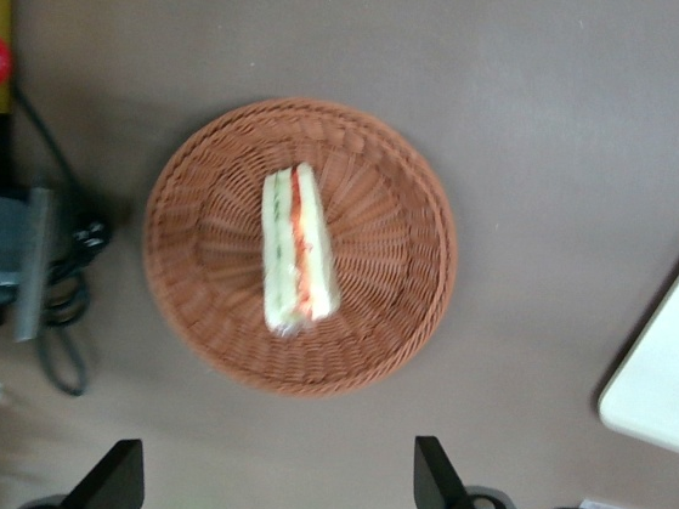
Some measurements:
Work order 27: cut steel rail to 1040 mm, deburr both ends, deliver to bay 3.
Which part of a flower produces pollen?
The anther
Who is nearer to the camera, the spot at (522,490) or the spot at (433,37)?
The spot at (433,37)
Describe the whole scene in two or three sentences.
A round reddish-brown wicker basket holding a wrapped sandwich sits on a grey-brown surface. Black cable and some equipment are at the left edge, and part of a white object with a rounded corner shows at the right. Two dark gripper fingers reach in from the bottom of the view.
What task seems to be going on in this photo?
A gripper seems to be either picking up a wrapped sandwich from a basket or placing it there.
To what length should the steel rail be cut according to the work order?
The steel rail should be cut to 1040 mm.
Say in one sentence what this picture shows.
A wrapped sandwich lies in a round woven basket on a plain grey-brown surface, seen from above.
